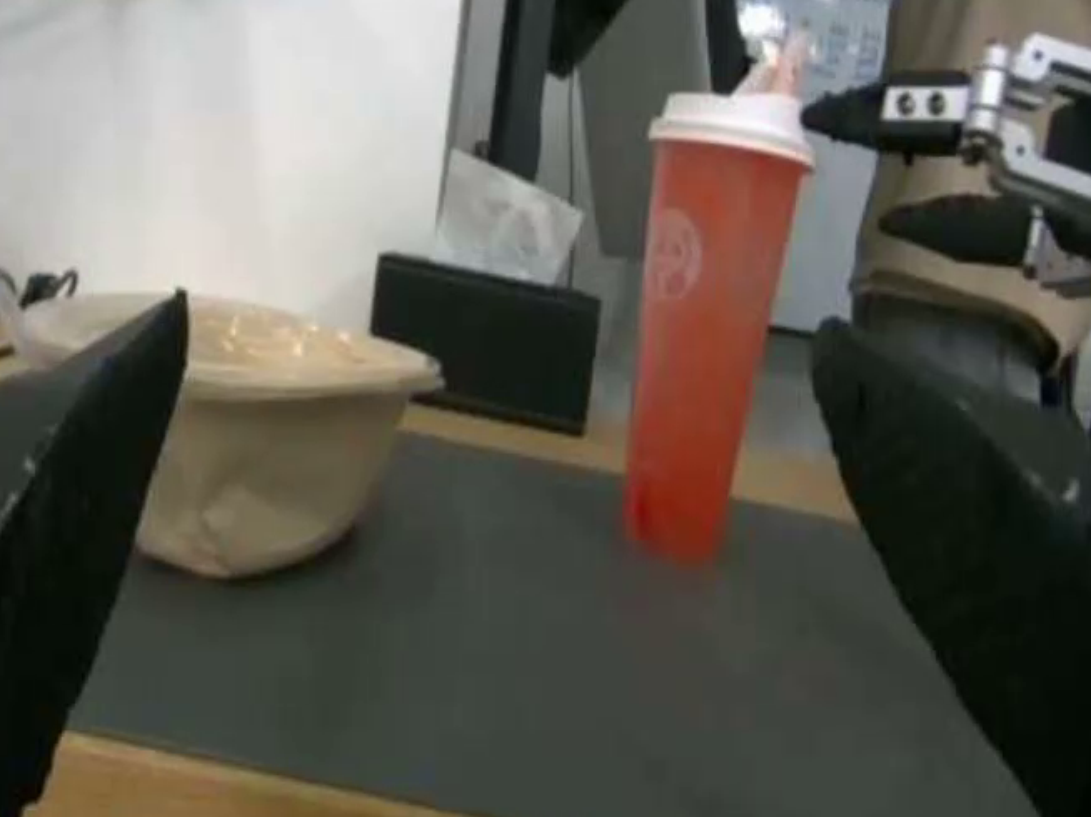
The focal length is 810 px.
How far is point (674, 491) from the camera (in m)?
0.440
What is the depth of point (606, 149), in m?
2.146
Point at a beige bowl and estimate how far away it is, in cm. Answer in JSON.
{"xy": [282, 432], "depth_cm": 29.5}
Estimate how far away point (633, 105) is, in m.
1.984
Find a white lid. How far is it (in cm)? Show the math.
Pixel: (749, 120)
Edge pixels: (667, 107), (803, 133)
Apparent span = sqrt((803 - 667)^2 + (133 - 107)^2) = 138 px
Physical span ≈ 6.9 cm
Distance from the camera = focal length * physical span / apparent span = 810 * 6.9 / 138 = 40.5 cm
